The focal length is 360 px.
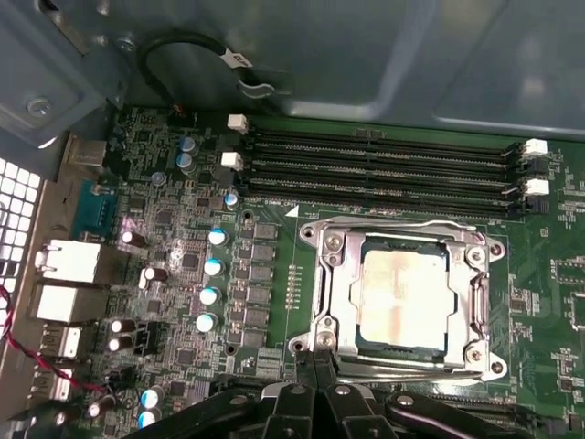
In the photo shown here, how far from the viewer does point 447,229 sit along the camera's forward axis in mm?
180

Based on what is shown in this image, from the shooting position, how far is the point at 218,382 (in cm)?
16.3

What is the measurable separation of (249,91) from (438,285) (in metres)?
0.13

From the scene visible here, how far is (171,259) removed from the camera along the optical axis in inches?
7.22

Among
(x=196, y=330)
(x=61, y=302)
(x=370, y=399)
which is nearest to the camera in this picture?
(x=370, y=399)

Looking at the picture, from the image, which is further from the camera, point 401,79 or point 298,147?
point 298,147

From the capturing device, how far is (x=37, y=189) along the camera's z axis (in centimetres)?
15.3

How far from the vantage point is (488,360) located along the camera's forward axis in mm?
166

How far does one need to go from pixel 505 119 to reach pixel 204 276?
0.17 metres

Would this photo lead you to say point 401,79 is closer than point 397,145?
Yes

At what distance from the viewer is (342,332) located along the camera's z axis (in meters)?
0.17

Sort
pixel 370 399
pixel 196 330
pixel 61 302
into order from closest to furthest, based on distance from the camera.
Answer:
pixel 370 399 < pixel 61 302 < pixel 196 330

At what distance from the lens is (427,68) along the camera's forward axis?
0.495 ft

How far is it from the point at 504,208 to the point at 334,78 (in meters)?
0.11

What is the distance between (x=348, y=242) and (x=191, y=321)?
8.6cm

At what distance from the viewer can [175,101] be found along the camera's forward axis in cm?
18.2

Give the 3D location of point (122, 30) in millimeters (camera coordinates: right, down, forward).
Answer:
(-66, -76, 142)

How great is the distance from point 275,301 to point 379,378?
0.06 metres

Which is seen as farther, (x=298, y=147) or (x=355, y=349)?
(x=298, y=147)

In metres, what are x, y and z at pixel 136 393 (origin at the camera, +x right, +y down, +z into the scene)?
(-0.073, 0.081, 0.171)

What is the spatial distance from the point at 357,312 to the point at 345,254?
0.090 feet

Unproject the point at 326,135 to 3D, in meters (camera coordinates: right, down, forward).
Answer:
(0.019, -0.046, 0.192)

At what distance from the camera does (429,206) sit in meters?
0.18
